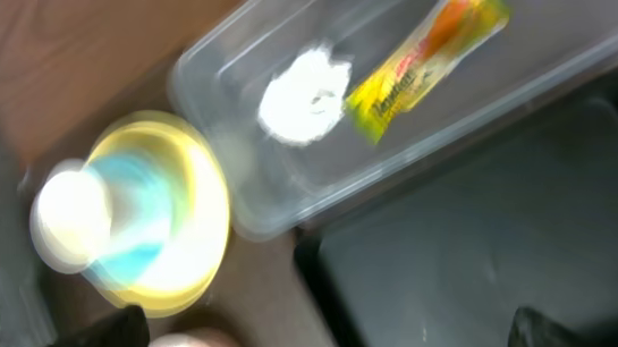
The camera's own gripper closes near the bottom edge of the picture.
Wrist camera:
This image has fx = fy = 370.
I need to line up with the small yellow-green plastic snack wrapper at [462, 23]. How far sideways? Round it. 10 cm to the right
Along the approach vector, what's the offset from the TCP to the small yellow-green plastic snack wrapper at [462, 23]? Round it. 22 cm
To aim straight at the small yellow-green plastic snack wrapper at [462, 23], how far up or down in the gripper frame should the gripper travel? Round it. 8 cm up
